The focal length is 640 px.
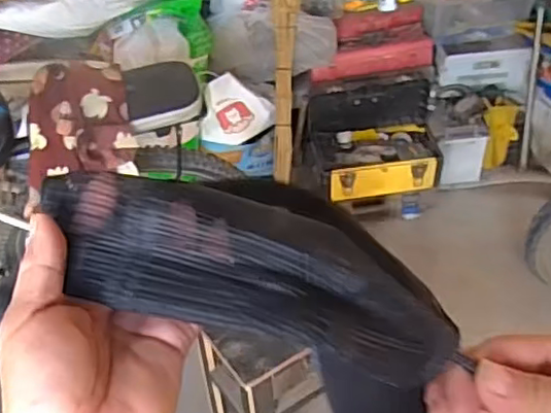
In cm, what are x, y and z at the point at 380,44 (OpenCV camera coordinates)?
(31.9, -49.4, 197.5)

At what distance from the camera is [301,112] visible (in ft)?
6.372

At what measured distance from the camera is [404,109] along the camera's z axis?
78.49 inches

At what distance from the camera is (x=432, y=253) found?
1.960 m

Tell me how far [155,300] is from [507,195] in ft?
6.824

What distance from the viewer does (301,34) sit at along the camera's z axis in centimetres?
185.5

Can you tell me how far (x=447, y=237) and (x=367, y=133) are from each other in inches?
15.27

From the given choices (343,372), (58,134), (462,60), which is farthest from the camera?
(462,60)

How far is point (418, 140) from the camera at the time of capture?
197.4cm

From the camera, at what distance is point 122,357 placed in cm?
27.9

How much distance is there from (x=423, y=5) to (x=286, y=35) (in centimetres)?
50.2

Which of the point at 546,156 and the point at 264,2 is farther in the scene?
the point at 546,156

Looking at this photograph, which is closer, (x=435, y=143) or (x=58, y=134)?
(x=58, y=134)

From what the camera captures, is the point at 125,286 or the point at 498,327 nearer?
the point at 125,286

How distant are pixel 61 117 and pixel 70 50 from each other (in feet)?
2.190

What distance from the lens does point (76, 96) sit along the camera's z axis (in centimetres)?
112.4

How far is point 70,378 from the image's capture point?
0.250 meters

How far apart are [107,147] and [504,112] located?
1.381 meters

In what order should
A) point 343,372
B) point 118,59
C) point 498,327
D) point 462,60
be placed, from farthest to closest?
1. point 462,60
2. point 498,327
3. point 118,59
4. point 343,372

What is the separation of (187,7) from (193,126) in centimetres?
32.2

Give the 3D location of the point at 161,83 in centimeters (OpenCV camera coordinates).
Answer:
(-22.7, -24.4, 125.1)

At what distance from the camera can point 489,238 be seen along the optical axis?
191.5cm

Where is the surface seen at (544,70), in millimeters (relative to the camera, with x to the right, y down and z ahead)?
(815, -416, 2016)
